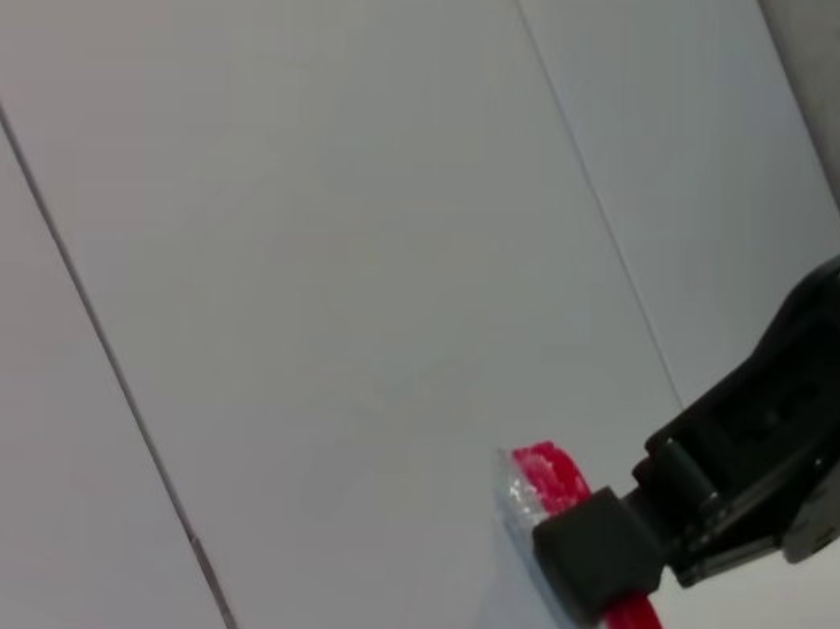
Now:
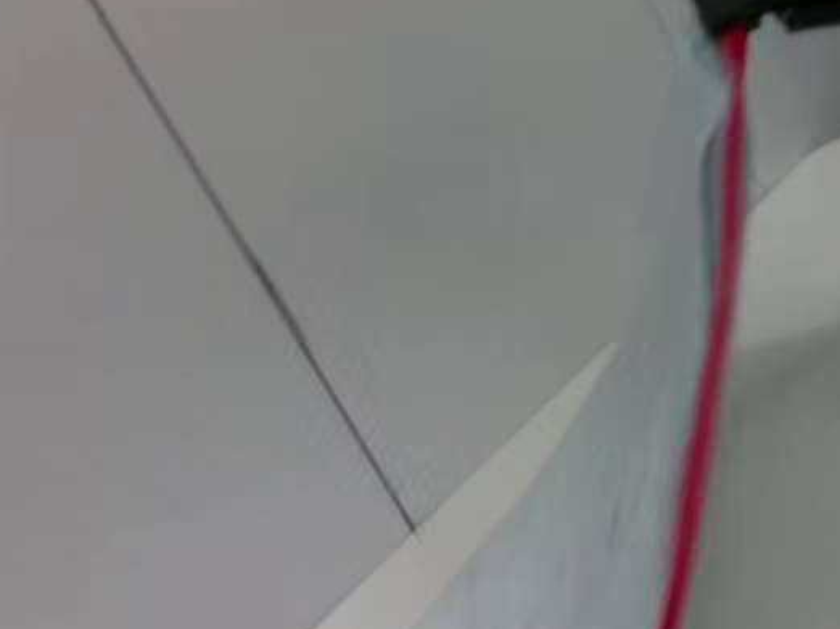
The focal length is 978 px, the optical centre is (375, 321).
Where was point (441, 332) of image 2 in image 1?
[385, 613]
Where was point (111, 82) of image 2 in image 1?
[45, 310]
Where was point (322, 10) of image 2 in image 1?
[290, 244]
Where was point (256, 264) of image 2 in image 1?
[184, 529]
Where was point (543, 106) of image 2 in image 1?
[508, 360]
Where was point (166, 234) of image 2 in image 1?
[82, 490]
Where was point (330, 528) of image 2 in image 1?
out of view
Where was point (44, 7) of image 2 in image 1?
out of view
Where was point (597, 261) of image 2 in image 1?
hidden
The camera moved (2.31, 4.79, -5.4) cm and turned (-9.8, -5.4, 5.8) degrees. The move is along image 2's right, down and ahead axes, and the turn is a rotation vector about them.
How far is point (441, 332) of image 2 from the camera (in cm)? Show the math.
In image 1: (385, 613)
Lens distortion: small
Without the rotation = (385, 613) rotated by (9.8, 5.4, -5.8) degrees = (496, 432)
Shift in y = 432 − 332 = 100 px
Pixels from centre = 432 − 321 = 111 px
Depth = (focal length × move down − pixels from centre × move ahead) / shift = (978 × 4.79 − 111 × (-5.4)) / 100 = (4684.62 − (-599.4)) / 100 = 5284.02 / 100 = 52.8 cm
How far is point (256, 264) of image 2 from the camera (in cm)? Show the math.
In image 1: (184, 529)
Lens distortion: small
Without the rotation = (184, 529) rotated by (9.8, 5.4, -5.8) degrees = (294, 370)
Shift in y = 370 − 264 = 106 px
Pixels from centre = 370 − 321 = 49 px
Depth = (focal length × move down − pixels from centre × move ahead) / shift = (978 × 4.79 − 49 × (-5.4)) / 106 = (4684.62 − (-264.6)) / 106 = 4949.22 / 106 = 46.7 cm
